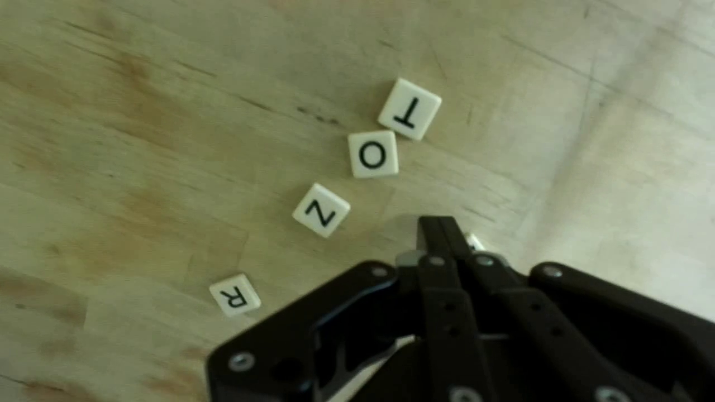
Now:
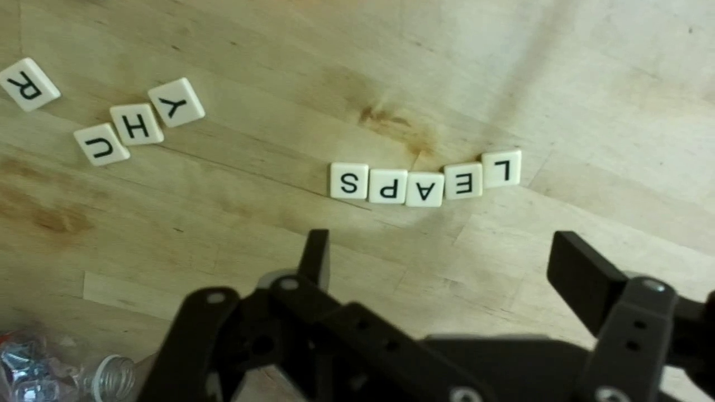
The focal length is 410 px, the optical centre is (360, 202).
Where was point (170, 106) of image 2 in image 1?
hidden
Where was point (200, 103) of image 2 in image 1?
hidden
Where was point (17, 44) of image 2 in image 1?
[235, 263]
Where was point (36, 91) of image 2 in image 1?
[243, 303]
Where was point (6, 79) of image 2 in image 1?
[220, 292]
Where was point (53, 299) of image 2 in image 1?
out of view
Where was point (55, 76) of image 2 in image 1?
[261, 288]
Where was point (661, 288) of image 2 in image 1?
on the gripper
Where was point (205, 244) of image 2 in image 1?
out of view
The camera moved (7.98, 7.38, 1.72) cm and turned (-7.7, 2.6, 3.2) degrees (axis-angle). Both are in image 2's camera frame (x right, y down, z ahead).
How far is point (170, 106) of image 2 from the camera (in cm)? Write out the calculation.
Match in image 1: hidden, so can't triangulate
Depth ≈ 18.5 cm
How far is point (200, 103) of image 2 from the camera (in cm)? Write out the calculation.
Match in image 1: hidden, so can't triangulate
Depth ≈ 18.9 cm
